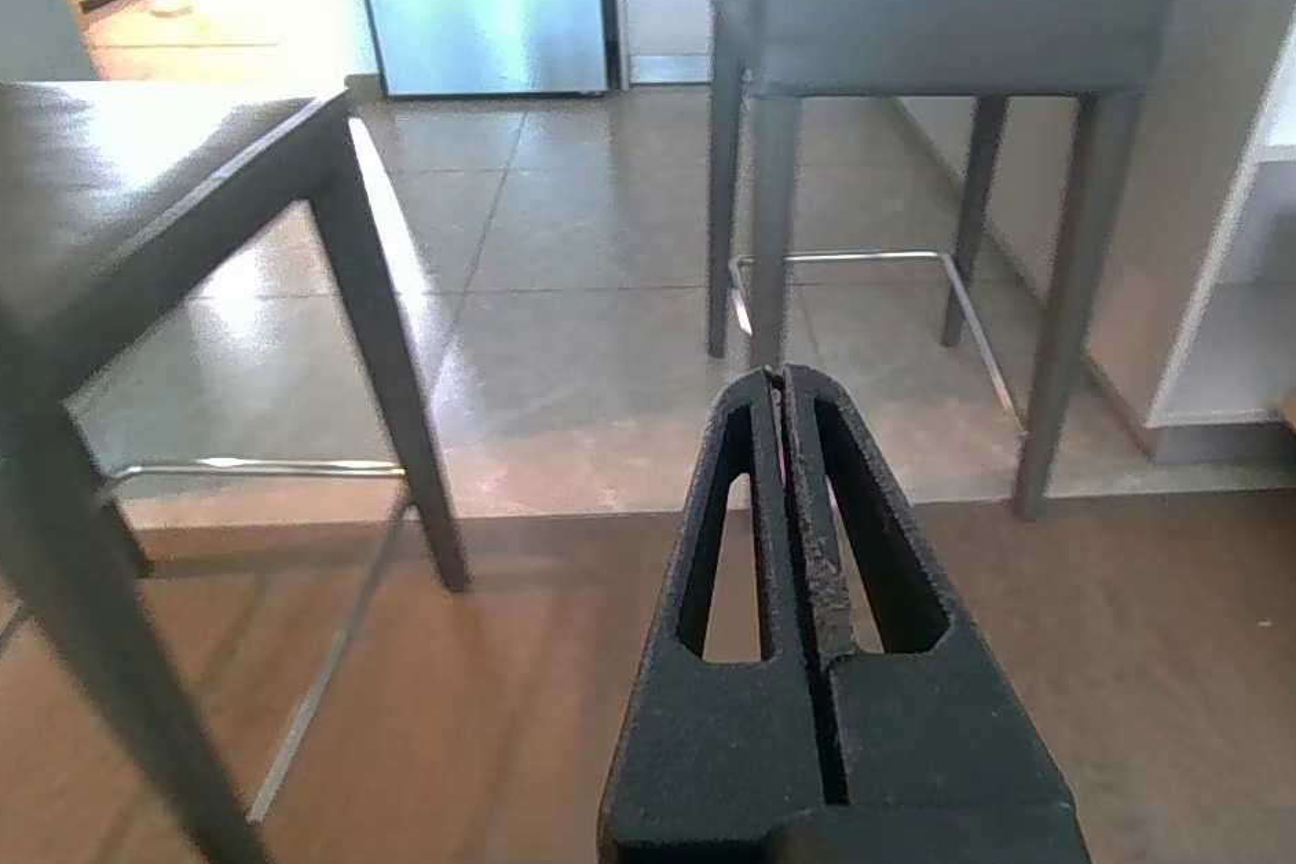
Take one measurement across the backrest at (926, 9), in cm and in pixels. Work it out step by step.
Actual size ≈ 36.6 cm
Opposite edges: (756, 9), (1167, 9)
Size in pixels = 1167 - 756 = 411 px
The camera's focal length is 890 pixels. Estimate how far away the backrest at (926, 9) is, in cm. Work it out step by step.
Depth = focal length · actual size / size in pixels = 890 · 36.6 / 411 = 79.3 cm
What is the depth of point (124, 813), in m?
0.830
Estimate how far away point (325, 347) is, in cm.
145.1
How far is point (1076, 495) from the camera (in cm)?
117.9
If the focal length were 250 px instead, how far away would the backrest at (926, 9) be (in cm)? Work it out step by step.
Depth = focal length · actual size / size in pixels = 250 · 36.6 / 411 = 22.3 cm
